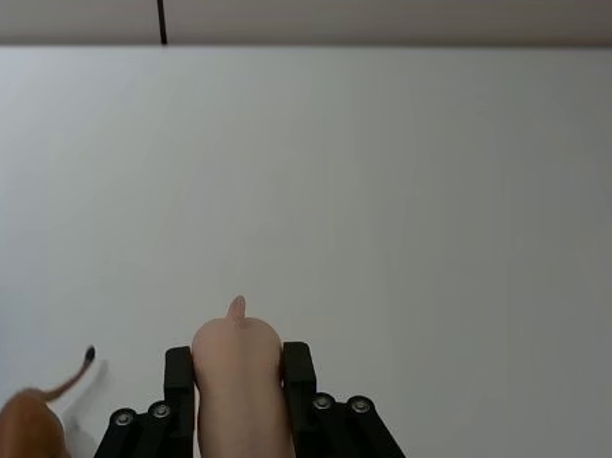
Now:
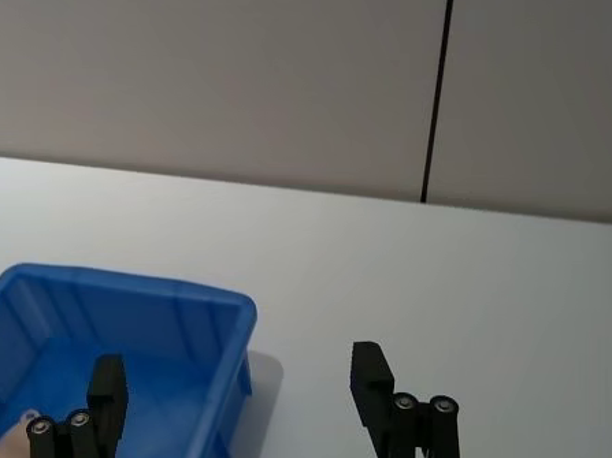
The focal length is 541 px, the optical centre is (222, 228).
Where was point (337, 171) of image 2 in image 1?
[58, 19]
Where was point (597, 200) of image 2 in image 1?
[337, 26]
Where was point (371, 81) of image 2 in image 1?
out of view
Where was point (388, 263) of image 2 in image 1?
[121, 115]
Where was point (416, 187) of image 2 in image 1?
[154, 29]
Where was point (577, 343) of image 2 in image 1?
[321, 170]
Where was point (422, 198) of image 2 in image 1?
[163, 46]
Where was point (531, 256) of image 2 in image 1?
[277, 90]
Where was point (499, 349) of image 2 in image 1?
[242, 188]
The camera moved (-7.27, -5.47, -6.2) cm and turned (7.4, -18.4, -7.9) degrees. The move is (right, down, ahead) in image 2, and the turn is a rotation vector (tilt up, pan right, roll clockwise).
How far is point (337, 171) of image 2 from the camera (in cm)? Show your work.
Match in image 1: (58, 19)
Lens distortion: small
Corrected for the turn = (58, 19) rotated by (-7.4, 18.4, 7.9) degrees = (262, 95)
Parallax in y = 95 − 171 = -76 px
Pixels from centre = 95 − 228 = -133 px
Depth = (focal length × move down − pixels from centre × move ahead) ÷ parallax = (541 × (-5.47) − (-133) × (-6.2)) ÷ (-76) = (-2959.27 − 824.6) ÷ (-76) = -3783.87 ÷ (-76) = 49.8 cm
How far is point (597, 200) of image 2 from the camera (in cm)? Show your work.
Match in image 1: (337, 26)
Lens distortion: small
Corrected for the turn = (337, 26) rotated by (-7.4, 18.4, 7.9) degrees = (556, 113)
Parallax in y = 113 − 200 = -87 px
Pixels from centre = 113 − 228 = -115 px
Depth = (focal length × move down − pixels from centre × move ahead) ÷ parallax = (541 × (-5.47) − (-115) × (-6.2)) ÷ (-87) = (-2959.27 − 713) ÷ (-87) = -3672.27 ÷ (-87) = 42.2 cm
